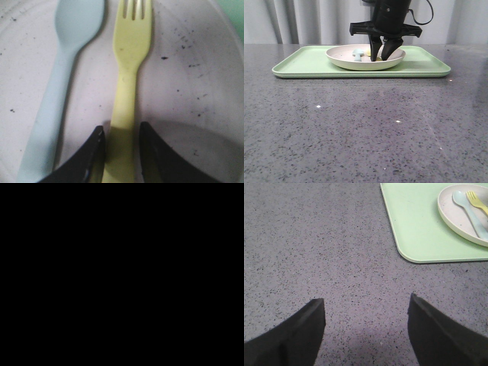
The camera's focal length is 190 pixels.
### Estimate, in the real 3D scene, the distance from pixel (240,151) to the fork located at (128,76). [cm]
approximately 8.2 centimetres

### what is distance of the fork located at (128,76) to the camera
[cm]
approximately 11.7 centimetres

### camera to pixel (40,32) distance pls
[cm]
approximately 13.0 centimetres

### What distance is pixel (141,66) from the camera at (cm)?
approximately 12.7 centimetres

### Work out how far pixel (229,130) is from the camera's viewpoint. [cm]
approximately 11.9 centimetres

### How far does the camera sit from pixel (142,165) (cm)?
approximately 11.1 centimetres

